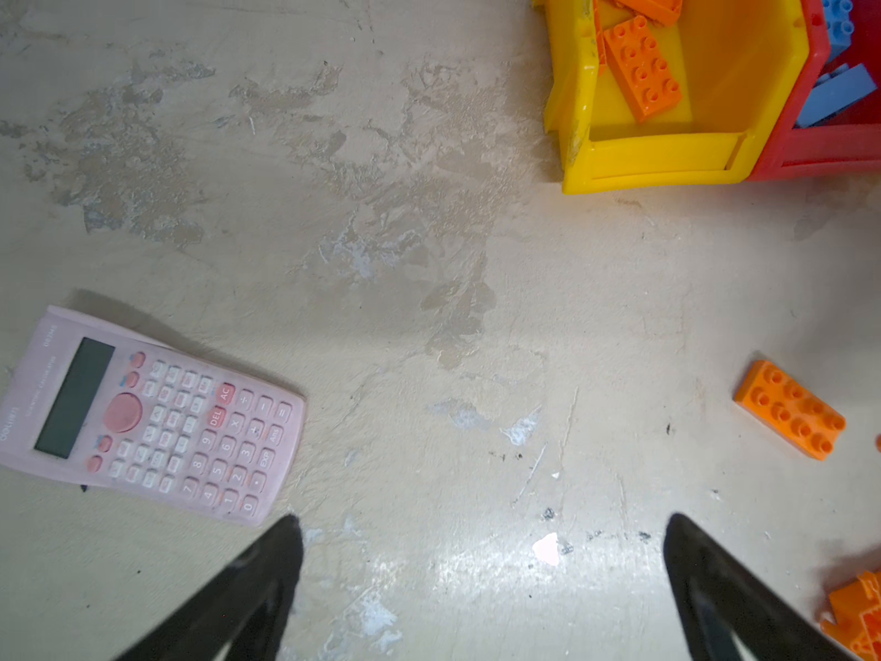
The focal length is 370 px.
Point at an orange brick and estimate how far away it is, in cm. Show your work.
Location: (772, 395)
Endpoints: (775, 430), (806, 389)
Size in pixels = sqrt((806 - 775)^2 + (430 - 389)^2) = 51 px
True size ≈ 3.3 cm
Depth = focal length * true size / size in pixels = 370 * 3.3 / 51 = 23.9 cm
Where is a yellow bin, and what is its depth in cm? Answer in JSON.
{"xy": [735, 44], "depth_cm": 22.4}
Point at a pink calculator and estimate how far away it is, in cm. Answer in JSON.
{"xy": [119, 414], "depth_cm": 20.8}
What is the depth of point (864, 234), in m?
0.271
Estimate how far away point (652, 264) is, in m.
0.257
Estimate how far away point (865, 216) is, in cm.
27.2
